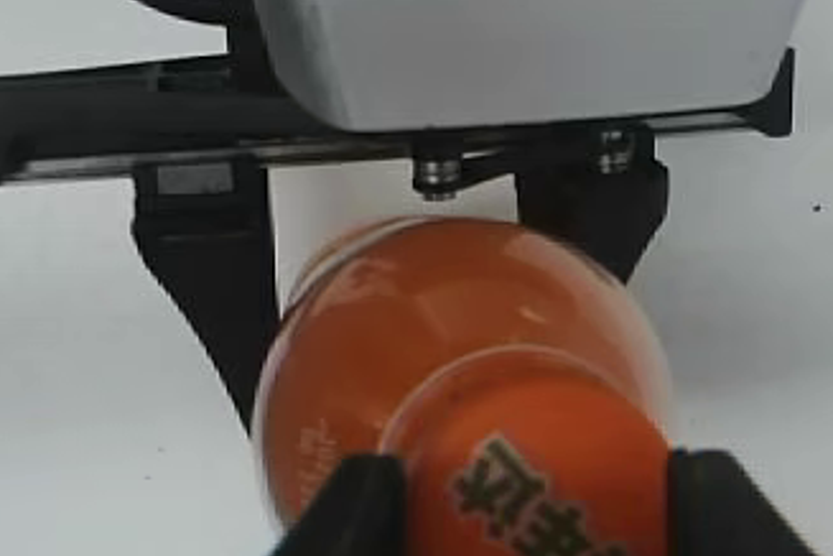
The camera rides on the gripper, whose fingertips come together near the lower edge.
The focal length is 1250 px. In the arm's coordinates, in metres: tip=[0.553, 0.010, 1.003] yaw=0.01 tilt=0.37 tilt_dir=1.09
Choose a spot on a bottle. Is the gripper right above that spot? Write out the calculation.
Bottle: at (457, 394)
Going straight down, the gripper lands at: (539, 554)
Offset right in the picture ≈ -0.008 m
Offset up in the picture ≈ 0.016 m
Picture right, in the arm's axes = (cos(yaw), sin(yaw)) = (cos(0.01), sin(0.01)) = (1.000, 0.010)
Picture up, in the arm's axes = (-sin(yaw), cos(yaw)) = (-0.010, 1.000)
Move = offset right · picture right + offset up · picture up = -0.008 · (1.000, 0.010) + 0.016 · (-0.010, 1.000) = (-0.008, 0.016) m
New position = tip + move = (0.553, 0.010) + (-0.008, 0.016) = (0.545, 0.026) m
Length of the move = √((-0.008)² + 0.016²) = 0.018 m
Lined up (within 0.02 m)? 0.018 < 0.02, so yes
